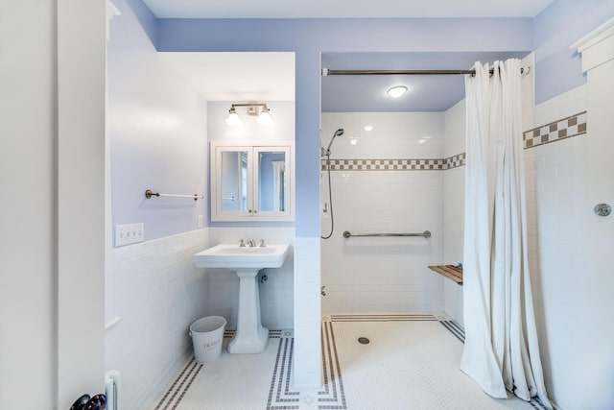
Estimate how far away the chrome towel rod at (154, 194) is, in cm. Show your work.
Edges: (144, 194), (203, 196)
Physical span: about 36.9 cm
Apparent span = sqrt((203 - 144)^2 + (196 - 194)^2) = 59 px
Focal length: about 240 px
Depth = focal length * physical span / apparent span = 240 * 36.9 / 59 = 150.1 cm
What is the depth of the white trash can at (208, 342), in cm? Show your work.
Edges: (208, 315), (208, 362)
Physical span: about 36.3 cm
Apparent span = 362 - 315 = 47 px
Depth = focal length * physical span / apparent span = 240 * 36.3 / 47 = 185.4 cm
